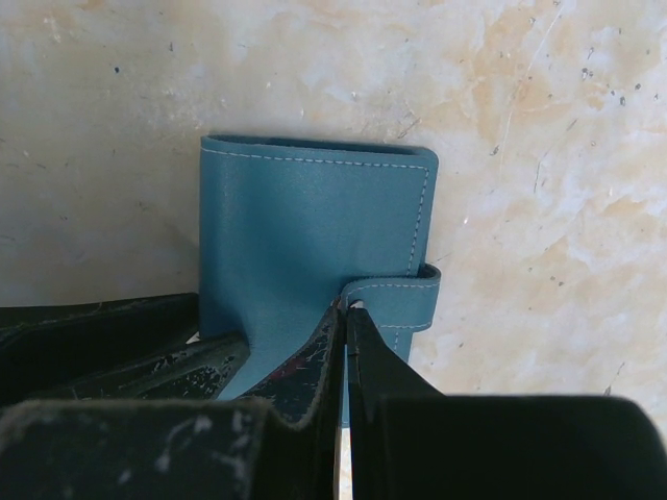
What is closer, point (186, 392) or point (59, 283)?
point (186, 392)

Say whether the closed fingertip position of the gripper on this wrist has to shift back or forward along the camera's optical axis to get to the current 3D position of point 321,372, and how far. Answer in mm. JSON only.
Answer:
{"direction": "back", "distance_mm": 58}

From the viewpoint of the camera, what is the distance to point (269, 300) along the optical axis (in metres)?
0.150

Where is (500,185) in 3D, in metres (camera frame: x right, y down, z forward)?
(0.063, -0.024, 0.167)

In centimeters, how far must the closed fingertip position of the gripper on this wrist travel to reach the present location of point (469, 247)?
5.8

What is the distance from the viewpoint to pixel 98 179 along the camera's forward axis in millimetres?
141

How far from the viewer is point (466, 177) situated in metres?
0.163

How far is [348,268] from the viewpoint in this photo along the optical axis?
15.1cm

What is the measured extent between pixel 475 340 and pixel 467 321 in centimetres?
1.1

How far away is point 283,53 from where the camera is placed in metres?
0.138

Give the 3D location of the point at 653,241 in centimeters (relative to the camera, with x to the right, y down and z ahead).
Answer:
(14.2, -0.4, 19.0)

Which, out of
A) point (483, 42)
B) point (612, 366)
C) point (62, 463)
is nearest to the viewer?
point (62, 463)

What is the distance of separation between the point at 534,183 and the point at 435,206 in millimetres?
41

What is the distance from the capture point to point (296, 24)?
136 mm

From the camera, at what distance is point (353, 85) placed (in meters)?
0.145

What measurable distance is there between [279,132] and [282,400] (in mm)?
94

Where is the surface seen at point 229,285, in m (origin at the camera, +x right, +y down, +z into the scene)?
(-0.033, 0.011, 0.147)

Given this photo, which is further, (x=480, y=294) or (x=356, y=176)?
(x=480, y=294)

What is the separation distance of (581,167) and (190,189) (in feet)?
0.476

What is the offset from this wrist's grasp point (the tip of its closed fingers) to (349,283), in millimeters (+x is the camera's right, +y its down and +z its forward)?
(0, -10, 4)

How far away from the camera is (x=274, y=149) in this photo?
135 mm

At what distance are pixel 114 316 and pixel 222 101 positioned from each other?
0.070 m

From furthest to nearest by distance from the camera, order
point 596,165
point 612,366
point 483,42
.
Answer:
1. point 612,366
2. point 596,165
3. point 483,42

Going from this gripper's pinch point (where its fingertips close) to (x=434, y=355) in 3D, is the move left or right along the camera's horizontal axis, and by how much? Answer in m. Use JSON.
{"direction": "right", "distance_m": 0.037}

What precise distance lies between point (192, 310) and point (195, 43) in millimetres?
83

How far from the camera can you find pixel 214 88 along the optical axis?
0.138 metres
